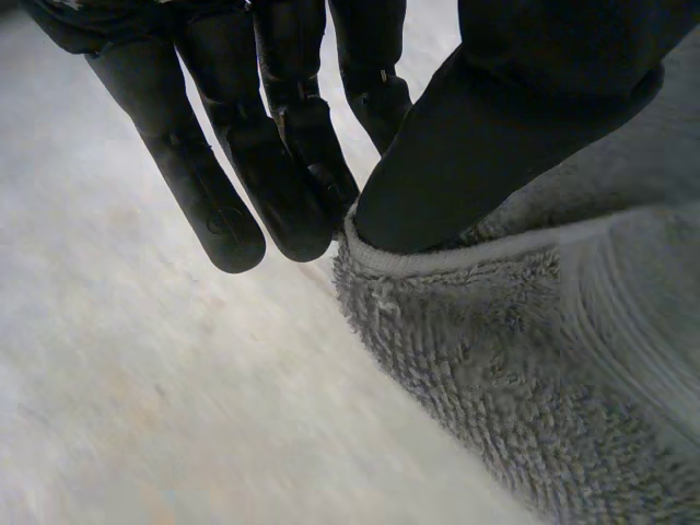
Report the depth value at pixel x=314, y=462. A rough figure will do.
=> That's 53 cm.
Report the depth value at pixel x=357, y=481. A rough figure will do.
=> That's 51 cm.
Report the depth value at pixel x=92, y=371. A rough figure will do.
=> That's 63 cm.
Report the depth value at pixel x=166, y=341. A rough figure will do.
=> That's 64 cm.
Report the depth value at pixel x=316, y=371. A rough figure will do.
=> That's 59 cm.
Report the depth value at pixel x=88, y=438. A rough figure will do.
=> That's 58 cm.
